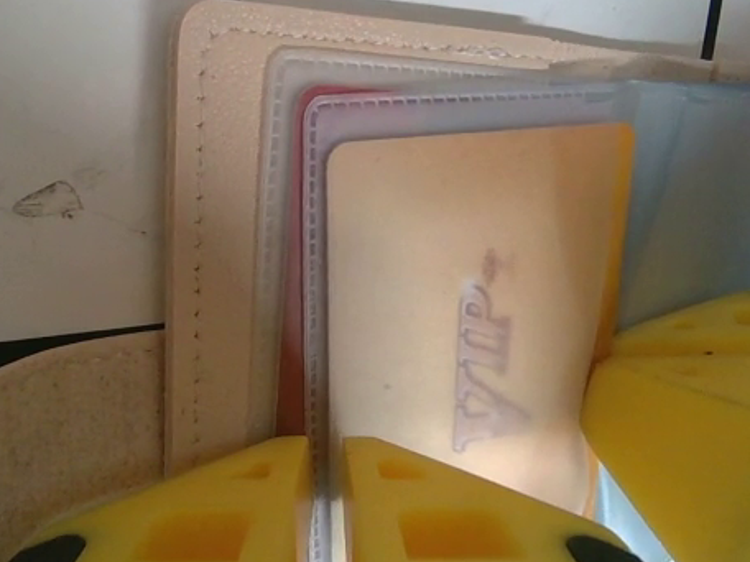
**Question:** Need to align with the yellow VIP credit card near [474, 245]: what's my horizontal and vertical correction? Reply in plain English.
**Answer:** Roughly 0.022 metres right and 0.027 metres up.

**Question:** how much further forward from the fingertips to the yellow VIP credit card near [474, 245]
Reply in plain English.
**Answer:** Estimated 0.018 metres.

